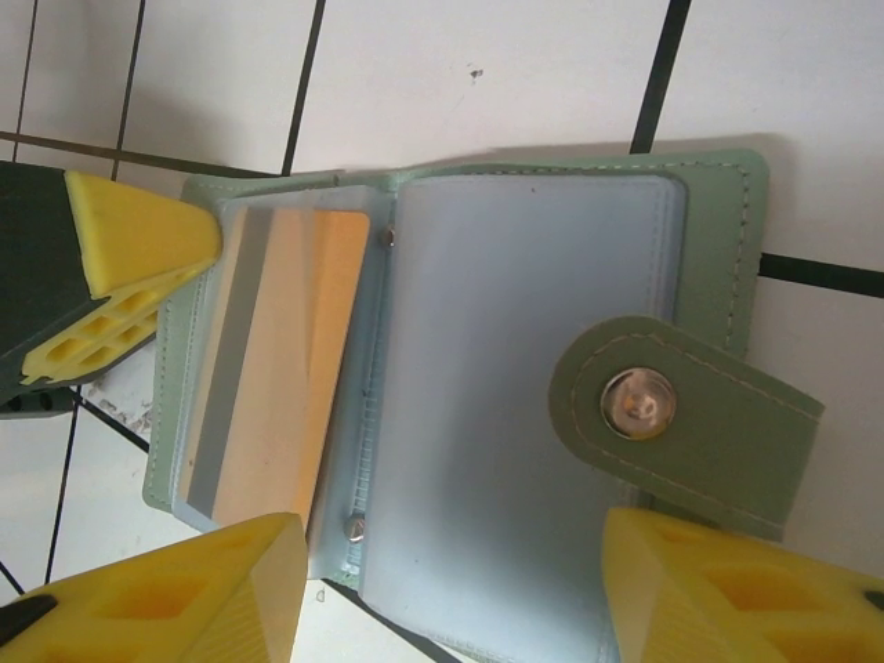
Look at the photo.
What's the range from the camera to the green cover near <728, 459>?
Maybe 0.082 m.
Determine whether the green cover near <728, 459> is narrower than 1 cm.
No.
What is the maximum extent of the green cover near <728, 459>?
Somewhere around 0.040 m.
